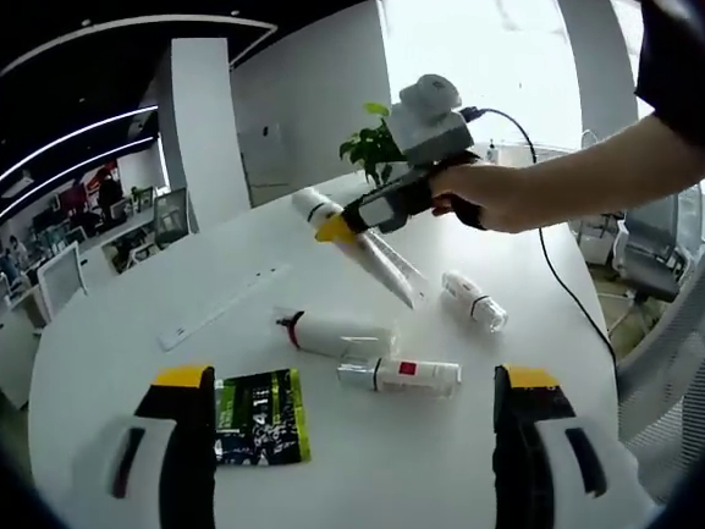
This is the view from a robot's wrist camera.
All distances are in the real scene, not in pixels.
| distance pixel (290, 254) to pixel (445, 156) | 43.6 cm |
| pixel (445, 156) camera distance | 19.5 cm |
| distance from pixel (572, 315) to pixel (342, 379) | 32.2 cm |
